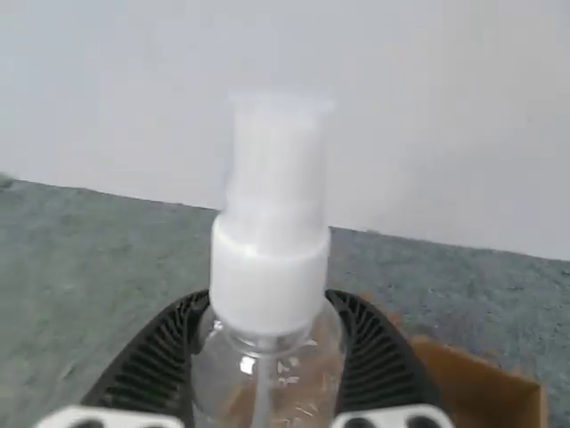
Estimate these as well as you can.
Prompt: How much distance separates the camera from the point at (539, 240)?
Response: Roughly 44.4cm.

Prompt: Which is further off, the point at (109, 413) or the point at (217, 341)?
Response: The point at (217, 341) is the farther one.

Prompt: Camera distance of the point at (419, 239)?
Response: Somewhere near 47.4cm.

Prompt: Which lies at a shorter distance from the camera: the point at (255, 155) or the point at (533, 346)?
Response: It looks like the point at (255, 155) is nearer.

Prompt: In this image, is the point at (190, 302) over 20cm away from the camera? (Y/N)
Response: N

